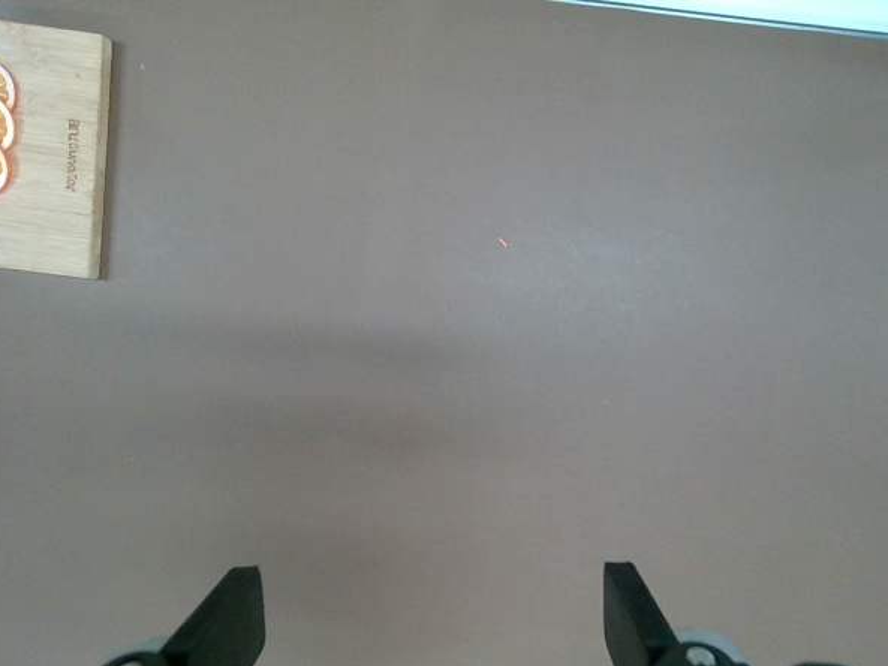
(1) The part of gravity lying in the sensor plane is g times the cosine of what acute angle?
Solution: about 85°
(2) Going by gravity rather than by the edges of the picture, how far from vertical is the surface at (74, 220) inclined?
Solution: about 88°
